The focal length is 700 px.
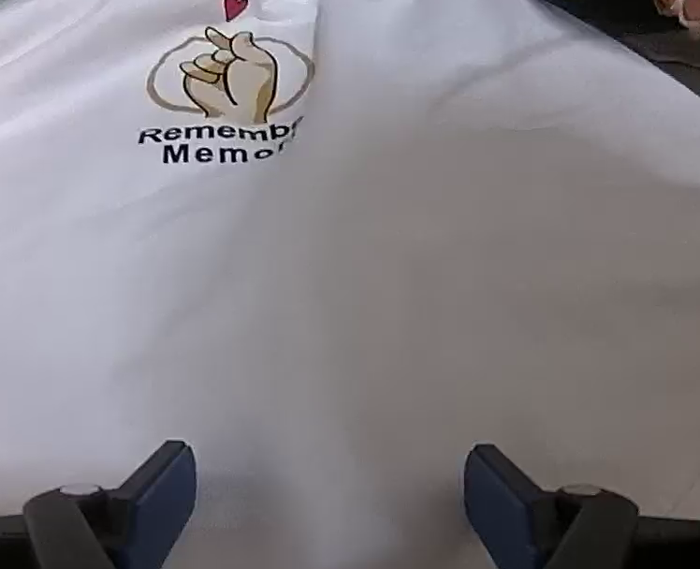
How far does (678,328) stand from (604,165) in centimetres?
8.6

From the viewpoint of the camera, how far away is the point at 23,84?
0.904ft

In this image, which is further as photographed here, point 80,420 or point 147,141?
point 147,141

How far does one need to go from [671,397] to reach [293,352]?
0.111 metres

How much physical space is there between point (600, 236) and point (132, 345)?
0.159 metres

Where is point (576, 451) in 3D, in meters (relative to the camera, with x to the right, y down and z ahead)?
(0.060, 0.044, 0.174)

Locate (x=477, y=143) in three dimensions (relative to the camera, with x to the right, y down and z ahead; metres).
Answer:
(0.050, -0.055, 0.265)

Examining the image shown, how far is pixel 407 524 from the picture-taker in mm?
158

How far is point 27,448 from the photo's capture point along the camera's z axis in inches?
6.57

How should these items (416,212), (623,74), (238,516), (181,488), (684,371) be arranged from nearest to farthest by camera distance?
(181,488), (238,516), (684,371), (416,212), (623,74)

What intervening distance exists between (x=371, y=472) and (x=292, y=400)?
0.029m

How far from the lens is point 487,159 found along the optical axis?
25.8 centimetres

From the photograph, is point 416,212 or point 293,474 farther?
point 416,212

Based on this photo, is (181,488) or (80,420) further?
(80,420)

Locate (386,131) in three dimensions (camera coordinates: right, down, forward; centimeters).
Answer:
(1.4, -5.9, 26.3)

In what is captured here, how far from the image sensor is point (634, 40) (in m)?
0.350

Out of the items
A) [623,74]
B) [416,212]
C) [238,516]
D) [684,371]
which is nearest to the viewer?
[238,516]

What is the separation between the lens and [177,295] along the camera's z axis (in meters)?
0.206

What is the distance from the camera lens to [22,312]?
19.9cm

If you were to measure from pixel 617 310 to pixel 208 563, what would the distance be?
0.471 feet

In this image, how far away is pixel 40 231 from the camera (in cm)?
22.5

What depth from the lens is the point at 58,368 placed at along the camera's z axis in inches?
7.30

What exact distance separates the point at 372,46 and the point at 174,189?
0.130m
